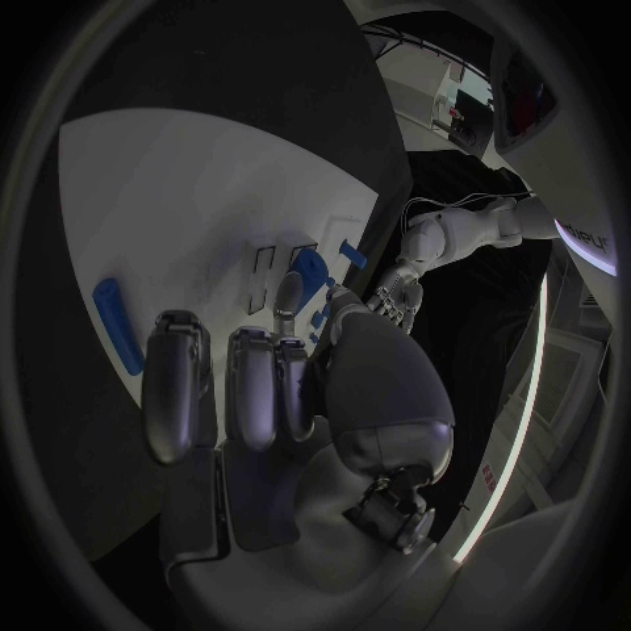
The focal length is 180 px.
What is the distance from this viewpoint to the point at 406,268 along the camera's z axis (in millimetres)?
372

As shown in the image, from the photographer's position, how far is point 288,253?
0.598ft

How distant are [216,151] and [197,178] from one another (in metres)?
0.016

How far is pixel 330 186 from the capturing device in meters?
0.181

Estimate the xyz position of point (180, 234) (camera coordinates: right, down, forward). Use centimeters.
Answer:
(-7.8, -3.8, 8.4)

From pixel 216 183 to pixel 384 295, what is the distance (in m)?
0.365

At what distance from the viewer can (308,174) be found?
0.473 feet

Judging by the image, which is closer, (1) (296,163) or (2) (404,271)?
(1) (296,163)

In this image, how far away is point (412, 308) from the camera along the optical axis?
333 millimetres

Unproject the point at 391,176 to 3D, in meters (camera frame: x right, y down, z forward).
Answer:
(0.178, -0.247, 0.327)

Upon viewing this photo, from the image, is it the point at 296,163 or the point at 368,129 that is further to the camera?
the point at 368,129

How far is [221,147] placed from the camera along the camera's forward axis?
0.077 meters

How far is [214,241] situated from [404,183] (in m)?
0.559

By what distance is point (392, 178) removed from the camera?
34.1 cm

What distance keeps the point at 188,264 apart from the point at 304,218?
4.71 inches

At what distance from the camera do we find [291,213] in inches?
6.12

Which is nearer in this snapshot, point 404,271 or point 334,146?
point 334,146
